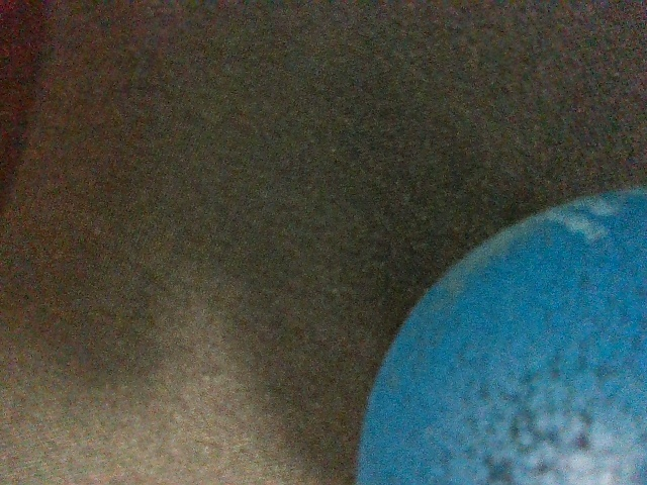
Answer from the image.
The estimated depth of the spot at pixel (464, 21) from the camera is 92 millimeters.
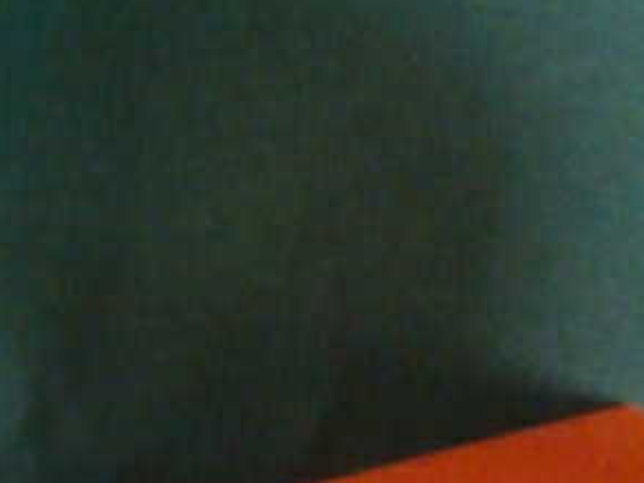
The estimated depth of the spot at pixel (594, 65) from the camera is 231 millimeters.
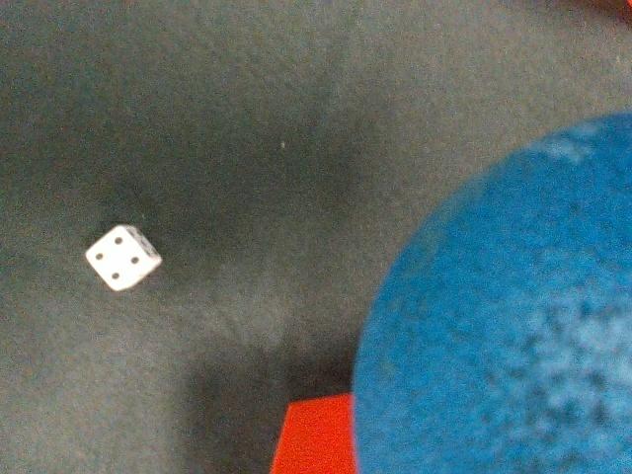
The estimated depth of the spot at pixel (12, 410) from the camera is 219 millimeters.
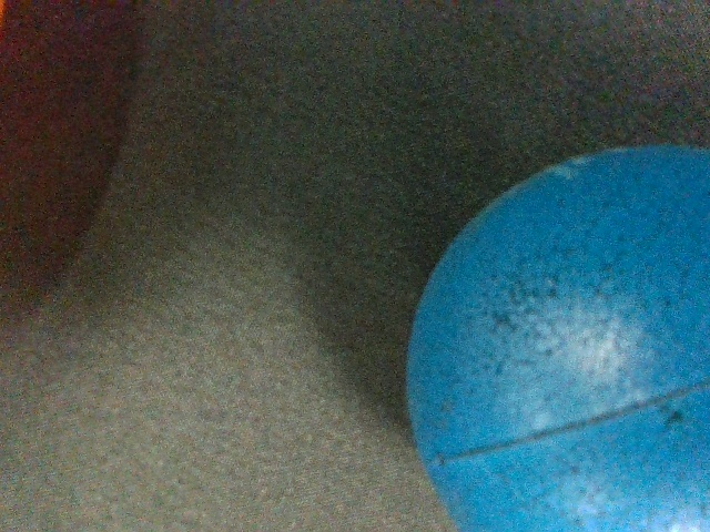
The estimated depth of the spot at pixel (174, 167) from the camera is 124 millimeters.
